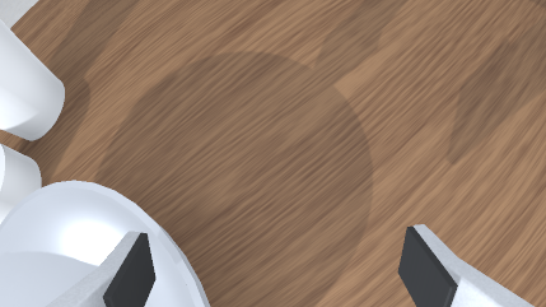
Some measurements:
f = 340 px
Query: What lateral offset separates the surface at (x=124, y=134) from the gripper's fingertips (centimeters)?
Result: left 8.2 centimeters
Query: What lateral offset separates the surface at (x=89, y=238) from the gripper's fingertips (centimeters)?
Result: left 8.8 centimeters
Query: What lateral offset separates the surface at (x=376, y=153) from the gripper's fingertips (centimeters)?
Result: right 4.4 centimeters
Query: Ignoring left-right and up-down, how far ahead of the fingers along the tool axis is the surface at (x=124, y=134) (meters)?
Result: 0.089 meters
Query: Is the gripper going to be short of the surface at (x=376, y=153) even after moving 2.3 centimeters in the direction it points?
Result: yes
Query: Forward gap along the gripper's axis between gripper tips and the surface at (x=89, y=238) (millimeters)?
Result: 42 millimeters
